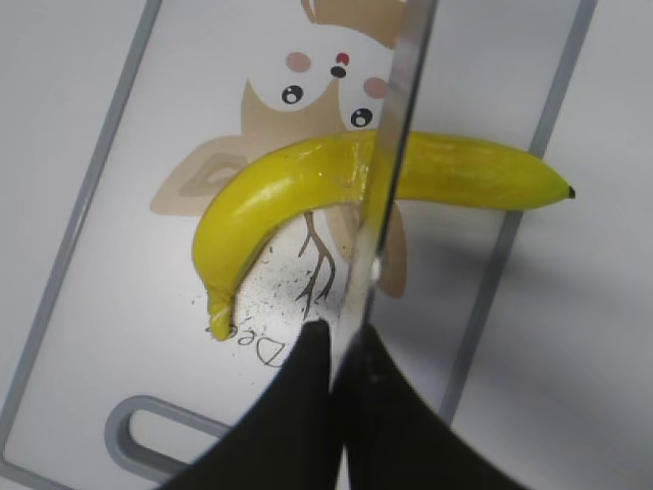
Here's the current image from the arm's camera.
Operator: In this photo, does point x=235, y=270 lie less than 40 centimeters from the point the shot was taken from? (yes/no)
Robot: Yes
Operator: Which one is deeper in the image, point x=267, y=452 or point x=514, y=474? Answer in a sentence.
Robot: Point x=514, y=474 is farther.
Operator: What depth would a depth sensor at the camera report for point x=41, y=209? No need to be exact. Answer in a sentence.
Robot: I'd say 28 centimeters.
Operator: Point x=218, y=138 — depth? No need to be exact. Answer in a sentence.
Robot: The depth is 27 centimeters.
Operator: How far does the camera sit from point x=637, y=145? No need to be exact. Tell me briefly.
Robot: Roughly 25 centimeters.
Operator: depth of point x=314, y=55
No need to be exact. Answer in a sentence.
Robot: The camera is 26 centimeters from point x=314, y=55.
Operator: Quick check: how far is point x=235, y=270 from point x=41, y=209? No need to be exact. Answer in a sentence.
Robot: It's about 12 centimeters.
